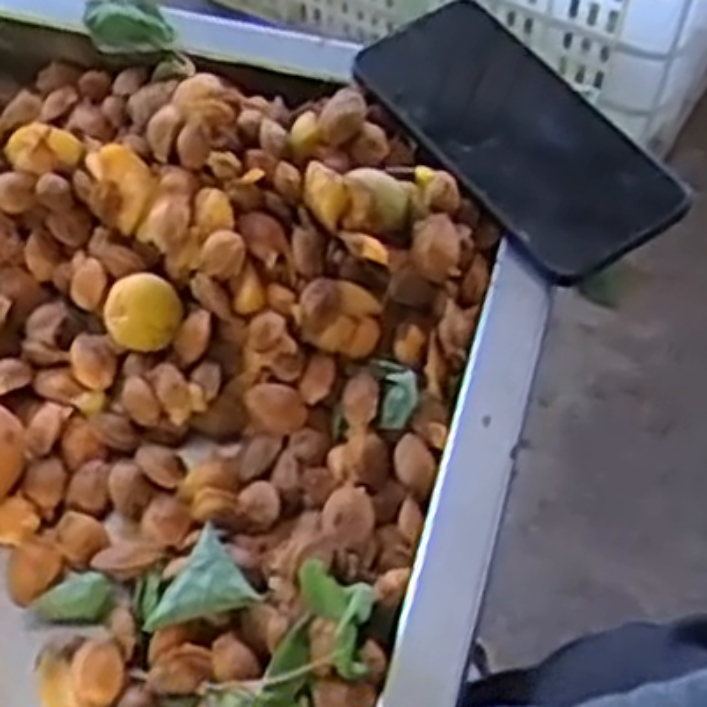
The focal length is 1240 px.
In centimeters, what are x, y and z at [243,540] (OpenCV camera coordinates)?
(-4.6, 7.8, 52.8)

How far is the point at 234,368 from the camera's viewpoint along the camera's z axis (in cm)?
58.1

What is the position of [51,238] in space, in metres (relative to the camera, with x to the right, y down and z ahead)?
(-0.149, -0.056, 0.603)

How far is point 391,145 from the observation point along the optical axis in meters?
0.577

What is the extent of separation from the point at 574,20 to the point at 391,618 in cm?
71.2

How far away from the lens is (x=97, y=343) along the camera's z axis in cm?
57.6

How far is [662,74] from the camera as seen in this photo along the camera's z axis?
107.9cm

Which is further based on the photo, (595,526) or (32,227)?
(595,526)

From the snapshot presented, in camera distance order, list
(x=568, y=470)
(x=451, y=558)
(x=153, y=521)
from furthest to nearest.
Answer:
(x=568, y=470)
(x=153, y=521)
(x=451, y=558)

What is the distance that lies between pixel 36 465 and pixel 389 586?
165 millimetres

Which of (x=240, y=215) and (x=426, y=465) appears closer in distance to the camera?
(x=426, y=465)

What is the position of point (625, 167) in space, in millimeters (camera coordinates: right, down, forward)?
(148, -102, 687)

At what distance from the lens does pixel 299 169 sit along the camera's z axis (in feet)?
1.880

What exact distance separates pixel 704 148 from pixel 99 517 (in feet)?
2.713

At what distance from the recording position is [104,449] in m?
0.556

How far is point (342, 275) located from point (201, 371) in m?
0.077

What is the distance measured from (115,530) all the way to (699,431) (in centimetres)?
64.8

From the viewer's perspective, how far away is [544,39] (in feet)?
3.575

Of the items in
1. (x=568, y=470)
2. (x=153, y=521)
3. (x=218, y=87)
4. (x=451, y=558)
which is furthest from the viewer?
(x=568, y=470)

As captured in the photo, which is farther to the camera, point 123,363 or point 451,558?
point 123,363

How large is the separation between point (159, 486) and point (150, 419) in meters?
0.034

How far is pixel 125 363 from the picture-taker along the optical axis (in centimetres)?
57.6

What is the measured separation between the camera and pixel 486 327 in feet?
1.717
